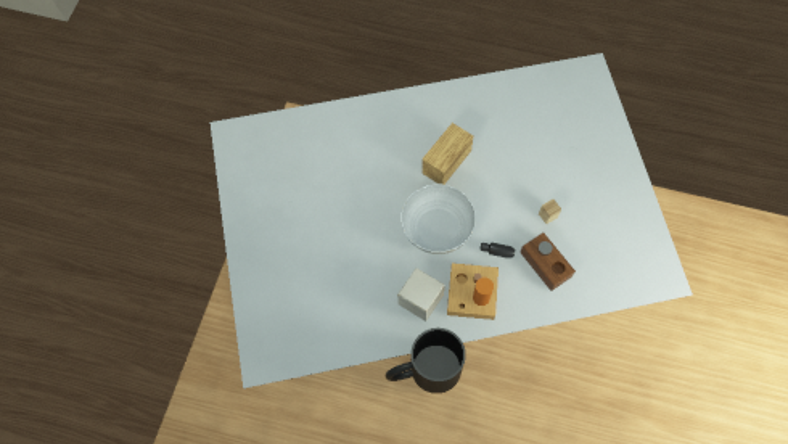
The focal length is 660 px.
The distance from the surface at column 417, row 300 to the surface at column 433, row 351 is 8 cm.
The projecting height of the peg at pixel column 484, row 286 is 5 cm.
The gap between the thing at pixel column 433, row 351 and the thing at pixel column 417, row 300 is 3 cm.
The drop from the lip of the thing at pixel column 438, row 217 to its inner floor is 4 cm.
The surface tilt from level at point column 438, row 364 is 0 deg.
